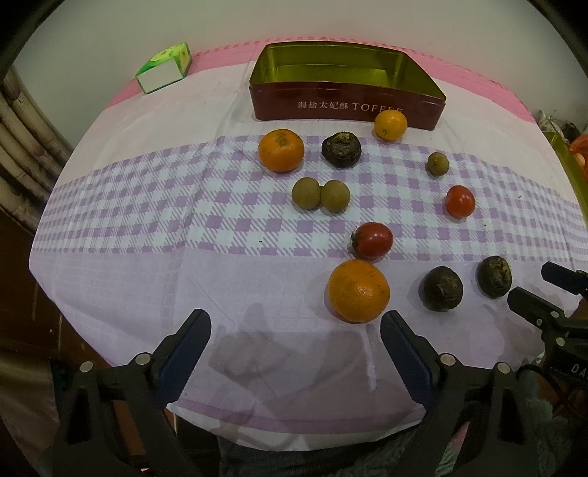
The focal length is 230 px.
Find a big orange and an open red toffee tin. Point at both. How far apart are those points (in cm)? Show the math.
Big orange: pixel (358, 291), depth ≈ 12.6 cm
Open red toffee tin: pixel (347, 106), depth ≈ 20.9 cm
Gap in the image plane ≈ 18.1 cm
Depth gap = 20.9 − 12.6 = 8.3 cm
Distance = √(gap in the image plane² + depth gap²) = √(18.1² + 8.3²) = 19.9 cm
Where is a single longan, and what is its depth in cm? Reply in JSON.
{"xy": [438, 163], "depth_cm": 18.1}
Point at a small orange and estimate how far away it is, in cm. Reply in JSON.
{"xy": [390, 125], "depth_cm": 19.2}
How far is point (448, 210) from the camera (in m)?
0.175
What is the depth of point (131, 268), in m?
0.177
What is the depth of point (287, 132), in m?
0.183
